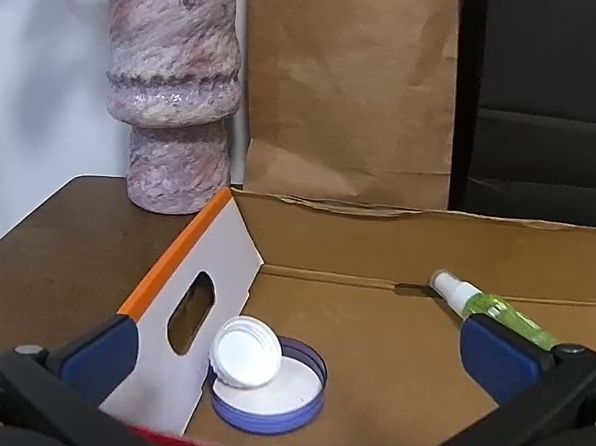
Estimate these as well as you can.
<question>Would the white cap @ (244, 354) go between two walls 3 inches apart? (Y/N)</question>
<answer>Y.</answer>
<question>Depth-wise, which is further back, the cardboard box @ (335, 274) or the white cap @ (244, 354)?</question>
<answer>The cardboard box.</answer>
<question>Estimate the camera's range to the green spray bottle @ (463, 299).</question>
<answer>13.1 inches.</answer>
